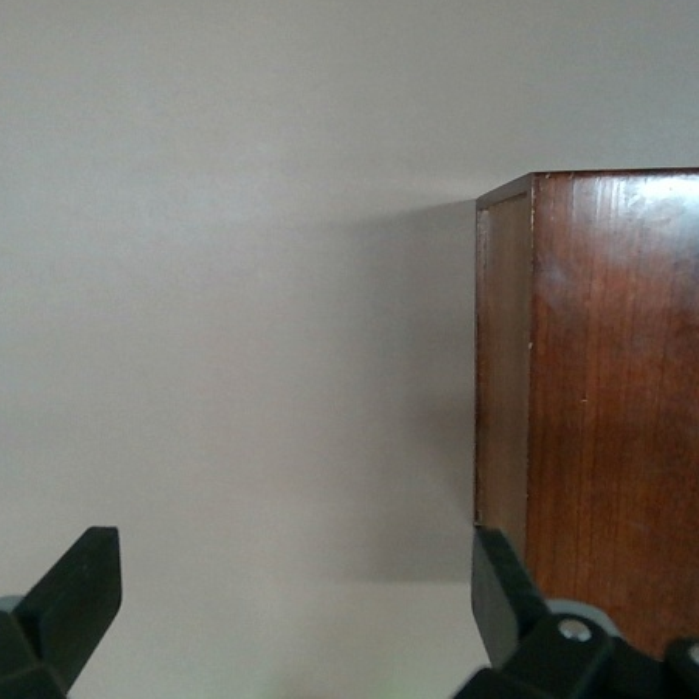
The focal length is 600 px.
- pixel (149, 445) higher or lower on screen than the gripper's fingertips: higher
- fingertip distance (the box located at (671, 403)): 335 millimetres
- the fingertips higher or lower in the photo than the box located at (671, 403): lower
